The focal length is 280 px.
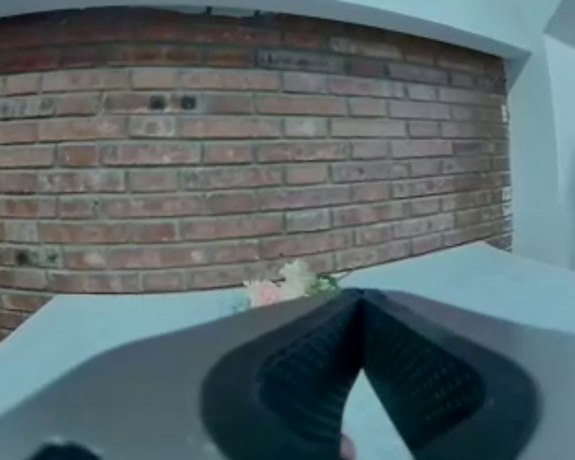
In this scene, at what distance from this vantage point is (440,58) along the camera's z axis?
0.67 m

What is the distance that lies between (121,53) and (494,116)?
1144 mm

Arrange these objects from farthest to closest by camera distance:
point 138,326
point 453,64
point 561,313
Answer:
1. point 453,64
2. point 138,326
3. point 561,313

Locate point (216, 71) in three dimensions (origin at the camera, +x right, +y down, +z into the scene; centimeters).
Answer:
(-18.3, -35.8, 60.3)

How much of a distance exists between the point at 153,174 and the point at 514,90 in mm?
1162

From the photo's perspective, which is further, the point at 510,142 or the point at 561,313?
the point at 510,142

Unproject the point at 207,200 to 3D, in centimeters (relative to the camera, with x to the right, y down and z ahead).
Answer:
(-18.6, -6.4, 66.6)

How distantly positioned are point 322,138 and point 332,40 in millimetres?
273

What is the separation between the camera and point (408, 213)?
2.488 feet

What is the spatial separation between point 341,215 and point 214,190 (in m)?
0.32

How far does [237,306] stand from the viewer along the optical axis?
624 mm

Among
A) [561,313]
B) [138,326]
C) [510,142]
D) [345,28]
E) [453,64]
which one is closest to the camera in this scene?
[561,313]

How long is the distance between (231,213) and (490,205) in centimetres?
83.4

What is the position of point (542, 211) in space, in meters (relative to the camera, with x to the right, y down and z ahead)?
(0.853, -0.012, 0.716)

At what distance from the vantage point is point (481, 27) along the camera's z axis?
53.1cm

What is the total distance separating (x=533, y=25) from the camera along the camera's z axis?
524mm

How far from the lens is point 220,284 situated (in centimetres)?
71.1

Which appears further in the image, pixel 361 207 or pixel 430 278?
pixel 361 207

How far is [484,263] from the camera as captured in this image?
0.65 metres

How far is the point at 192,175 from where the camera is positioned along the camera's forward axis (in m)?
0.65

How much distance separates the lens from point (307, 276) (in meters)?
0.56

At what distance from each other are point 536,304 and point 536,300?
0.048 ft

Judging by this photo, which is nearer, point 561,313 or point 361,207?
point 561,313
